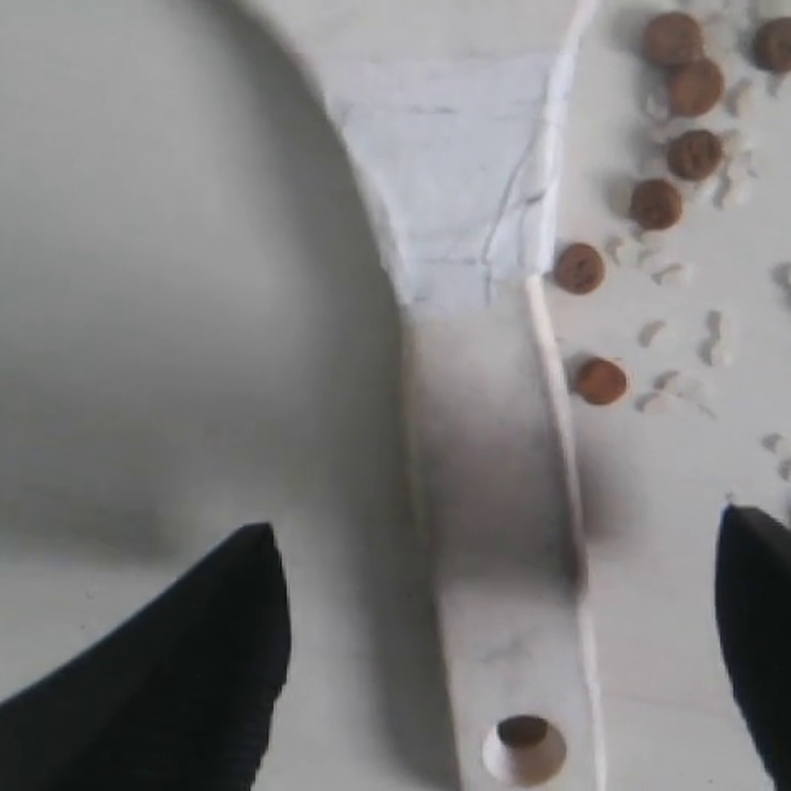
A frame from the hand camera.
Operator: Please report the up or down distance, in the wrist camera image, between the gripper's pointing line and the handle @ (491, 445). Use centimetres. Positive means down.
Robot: -1.8
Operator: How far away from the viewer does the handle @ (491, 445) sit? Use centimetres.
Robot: 11.9
